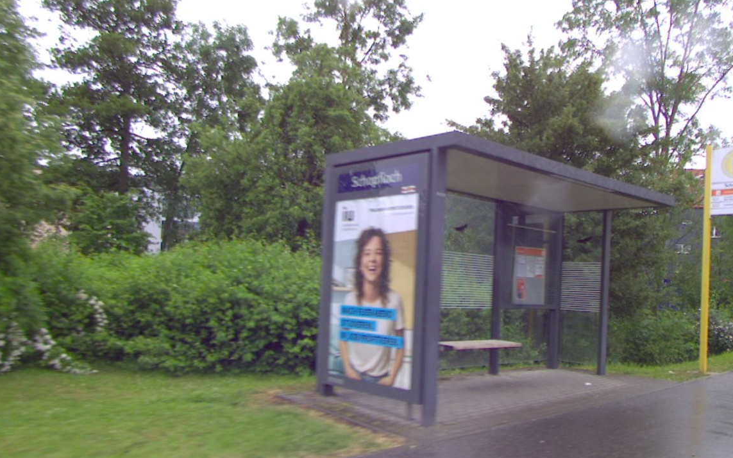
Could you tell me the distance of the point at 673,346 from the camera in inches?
587

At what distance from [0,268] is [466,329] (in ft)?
23.7

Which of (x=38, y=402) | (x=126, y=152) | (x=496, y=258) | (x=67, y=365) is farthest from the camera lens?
(x=126, y=152)

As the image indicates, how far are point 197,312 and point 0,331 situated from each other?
280 cm

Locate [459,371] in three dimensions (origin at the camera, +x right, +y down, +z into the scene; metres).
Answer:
(1.31, 1.94, 8.86)

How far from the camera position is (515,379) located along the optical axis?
8.13 meters

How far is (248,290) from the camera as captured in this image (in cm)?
1060

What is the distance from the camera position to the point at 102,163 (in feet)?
90.3

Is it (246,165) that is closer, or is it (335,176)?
(335,176)

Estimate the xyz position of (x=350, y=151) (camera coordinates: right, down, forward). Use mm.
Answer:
(-166, -746, 6533)

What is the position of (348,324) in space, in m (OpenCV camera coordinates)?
(-0.18, 0.94, 6.38)

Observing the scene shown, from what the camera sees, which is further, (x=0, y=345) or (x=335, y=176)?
(x=0, y=345)

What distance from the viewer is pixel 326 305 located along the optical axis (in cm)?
666

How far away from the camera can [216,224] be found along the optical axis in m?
17.9

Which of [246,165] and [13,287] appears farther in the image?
[246,165]

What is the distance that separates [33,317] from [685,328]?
14.6 m

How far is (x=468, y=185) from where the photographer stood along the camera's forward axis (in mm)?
7771

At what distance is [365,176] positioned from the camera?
6355 millimetres

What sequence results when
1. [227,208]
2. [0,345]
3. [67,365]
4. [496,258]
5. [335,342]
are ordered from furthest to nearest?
1. [227,208]
2. [67,365]
3. [0,345]
4. [496,258]
5. [335,342]

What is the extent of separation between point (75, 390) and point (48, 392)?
34cm

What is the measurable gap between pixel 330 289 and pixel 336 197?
930 mm

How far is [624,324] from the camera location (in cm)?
1603

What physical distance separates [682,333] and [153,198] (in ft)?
78.8
